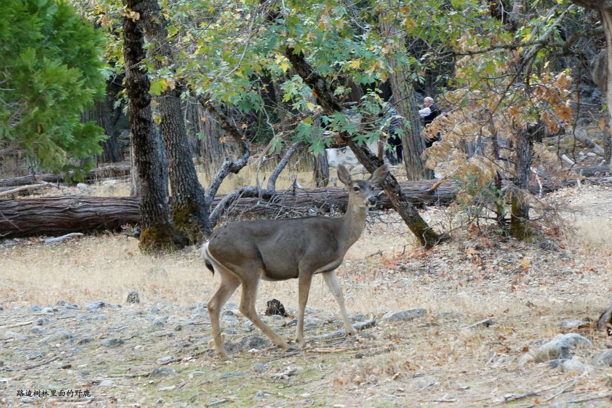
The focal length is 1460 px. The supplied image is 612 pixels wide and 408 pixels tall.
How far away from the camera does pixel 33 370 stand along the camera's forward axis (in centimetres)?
1384

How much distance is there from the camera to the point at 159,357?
1453 cm

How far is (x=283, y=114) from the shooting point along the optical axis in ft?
162

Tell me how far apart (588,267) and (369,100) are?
8253 millimetres

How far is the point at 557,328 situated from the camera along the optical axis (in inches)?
521

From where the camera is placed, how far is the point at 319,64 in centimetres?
1911

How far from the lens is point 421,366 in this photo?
11.9 m

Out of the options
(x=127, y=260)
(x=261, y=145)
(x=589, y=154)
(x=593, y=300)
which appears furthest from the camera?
(x=261, y=145)

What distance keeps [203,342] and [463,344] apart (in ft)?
11.5

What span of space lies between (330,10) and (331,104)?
8.43 meters

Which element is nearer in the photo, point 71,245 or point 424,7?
point 424,7

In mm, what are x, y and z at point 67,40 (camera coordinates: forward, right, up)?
(17047, -2782, 1906)

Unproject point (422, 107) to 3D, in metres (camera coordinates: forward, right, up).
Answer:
(59.09, 4.71, 3.90)

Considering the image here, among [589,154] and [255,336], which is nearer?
[255,336]

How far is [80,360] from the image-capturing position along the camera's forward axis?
47.3 feet

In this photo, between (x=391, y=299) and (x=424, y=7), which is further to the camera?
(x=391, y=299)

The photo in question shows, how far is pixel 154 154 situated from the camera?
31031mm

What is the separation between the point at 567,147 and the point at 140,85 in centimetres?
2375

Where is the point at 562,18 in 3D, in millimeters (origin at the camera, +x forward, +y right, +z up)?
(19187, 3362, 2429)

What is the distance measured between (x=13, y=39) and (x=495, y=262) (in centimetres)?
1137

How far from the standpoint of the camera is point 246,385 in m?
12.4

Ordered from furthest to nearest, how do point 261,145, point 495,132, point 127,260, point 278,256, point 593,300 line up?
point 261,145, point 127,260, point 495,132, point 593,300, point 278,256

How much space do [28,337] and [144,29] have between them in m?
13.8
